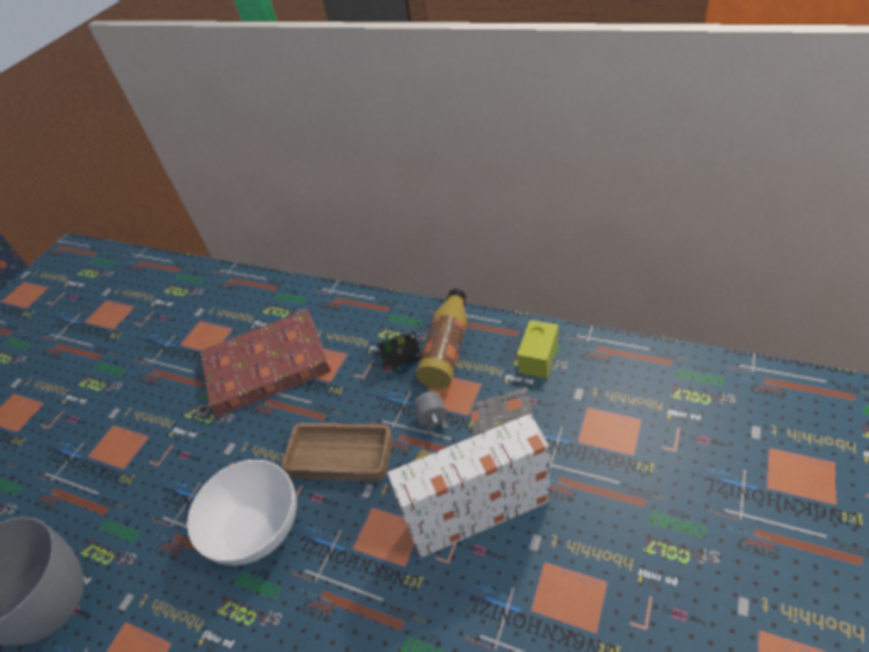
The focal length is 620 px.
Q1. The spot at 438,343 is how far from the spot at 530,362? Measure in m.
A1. 0.13

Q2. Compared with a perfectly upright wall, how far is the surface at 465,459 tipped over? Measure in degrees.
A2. 90

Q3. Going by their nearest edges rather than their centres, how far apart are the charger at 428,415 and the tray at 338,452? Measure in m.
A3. 0.04

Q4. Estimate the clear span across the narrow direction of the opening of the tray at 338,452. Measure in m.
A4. 0.06

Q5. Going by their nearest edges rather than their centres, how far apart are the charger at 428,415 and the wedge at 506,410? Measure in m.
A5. 0.03

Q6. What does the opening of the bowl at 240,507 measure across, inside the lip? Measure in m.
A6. 0.13

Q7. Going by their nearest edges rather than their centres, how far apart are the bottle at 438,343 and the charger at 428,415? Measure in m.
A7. 0.03

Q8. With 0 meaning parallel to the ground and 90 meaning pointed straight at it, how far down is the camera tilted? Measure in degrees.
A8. 46

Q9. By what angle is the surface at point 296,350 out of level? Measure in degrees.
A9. 0

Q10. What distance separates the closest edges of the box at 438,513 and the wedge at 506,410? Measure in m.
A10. 0.07

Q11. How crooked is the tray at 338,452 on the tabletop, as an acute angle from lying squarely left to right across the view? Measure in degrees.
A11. 7

